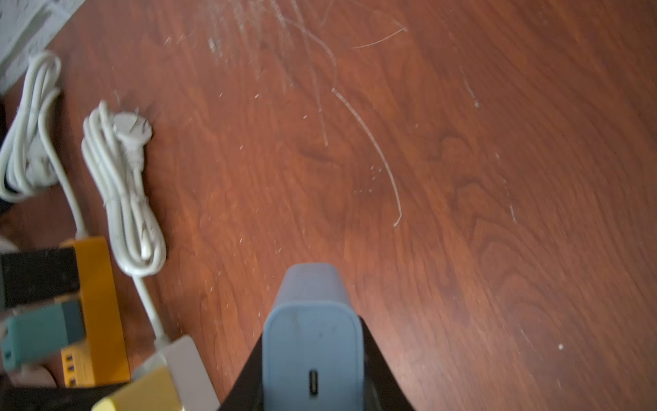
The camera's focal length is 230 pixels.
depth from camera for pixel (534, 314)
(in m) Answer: Close to 0.138 meters.
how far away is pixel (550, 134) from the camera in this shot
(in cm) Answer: I'd say 14.0 centimeters.
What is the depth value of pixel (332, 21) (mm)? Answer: 191 millimeters, roughly.
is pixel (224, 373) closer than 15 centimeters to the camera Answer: No
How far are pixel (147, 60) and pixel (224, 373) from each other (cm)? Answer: Close to 32.2 centimeters.
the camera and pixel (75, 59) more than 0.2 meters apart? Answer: Yes
